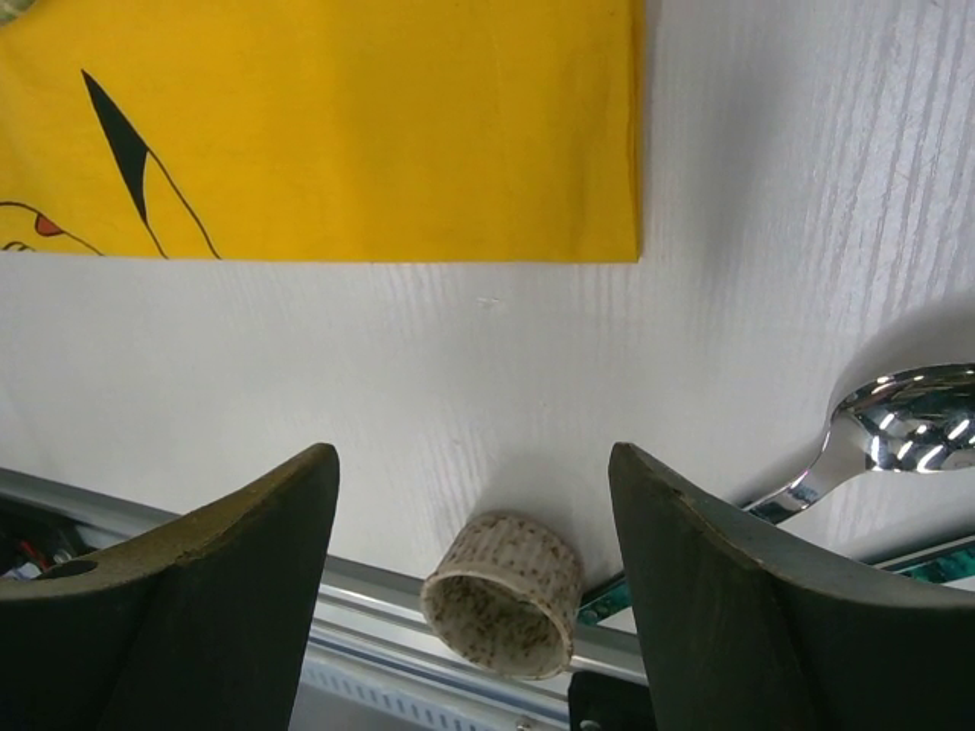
Prompt: Which way along the image's horizontal axis does the speckled cup at (498,600) need to go to meet the spoon at (905,422)? Reply with left or right.
Response: right

Prompt: hey, quick one: if someone slid the speckled cup at (498,600) over to the spoon at (905,422), would it be getting closer to the camera or farther from it?
Response: closer

Prompt: in the picture, is the spoon at (905,422) down or up relative to the speckled cup at (498,600)?
Response: up

